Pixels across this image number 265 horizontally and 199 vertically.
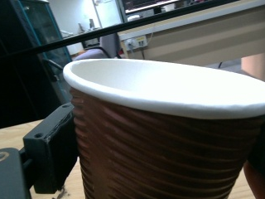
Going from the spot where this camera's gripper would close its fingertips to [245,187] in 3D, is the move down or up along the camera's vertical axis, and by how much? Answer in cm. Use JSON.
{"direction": "down", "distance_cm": 8.0}

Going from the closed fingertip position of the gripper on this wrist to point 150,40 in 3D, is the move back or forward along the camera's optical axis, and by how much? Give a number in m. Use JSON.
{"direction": "forward", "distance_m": 1.271}

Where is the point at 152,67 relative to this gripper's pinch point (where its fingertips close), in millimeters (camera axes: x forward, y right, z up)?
(24, -1, 31)

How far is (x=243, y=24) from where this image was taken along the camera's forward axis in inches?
50.49

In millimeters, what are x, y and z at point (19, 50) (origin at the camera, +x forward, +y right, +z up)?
(1278, -770, 337)

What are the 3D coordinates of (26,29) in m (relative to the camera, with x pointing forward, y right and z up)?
(1.325, -0.748, 0.498)

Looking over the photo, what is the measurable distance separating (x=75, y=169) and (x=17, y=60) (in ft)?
4.206

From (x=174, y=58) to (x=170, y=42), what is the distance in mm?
129

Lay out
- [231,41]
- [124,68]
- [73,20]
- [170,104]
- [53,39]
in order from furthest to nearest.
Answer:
1. [73,20]
2. [53,39]
3. [231,41]
4. [124,68]
5. [170,104]

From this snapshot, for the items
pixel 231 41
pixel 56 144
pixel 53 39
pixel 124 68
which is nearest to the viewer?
pixel 56 144

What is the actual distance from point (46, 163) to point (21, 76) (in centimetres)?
144.0

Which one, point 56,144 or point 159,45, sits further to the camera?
point 159,45

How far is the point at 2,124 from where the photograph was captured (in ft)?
4.563

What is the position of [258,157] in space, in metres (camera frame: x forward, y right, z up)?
(0.070, 0.052, -0.024)

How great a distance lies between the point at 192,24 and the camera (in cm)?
131.3

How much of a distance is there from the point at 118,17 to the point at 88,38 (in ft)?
11.484

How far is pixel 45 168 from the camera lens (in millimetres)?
67

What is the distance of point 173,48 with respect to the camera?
1400 millimetres

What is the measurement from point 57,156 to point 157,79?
0.300 feet

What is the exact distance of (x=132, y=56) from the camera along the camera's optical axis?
144.1 centimetres

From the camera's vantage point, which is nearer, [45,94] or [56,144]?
[56,144]

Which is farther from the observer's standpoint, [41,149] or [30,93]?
[30,93]

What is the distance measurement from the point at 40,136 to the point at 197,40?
1.479 metres

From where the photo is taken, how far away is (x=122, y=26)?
1.014m

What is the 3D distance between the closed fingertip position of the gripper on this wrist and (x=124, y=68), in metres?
0.042

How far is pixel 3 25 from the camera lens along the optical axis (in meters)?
1.191

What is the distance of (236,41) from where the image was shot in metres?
1.343
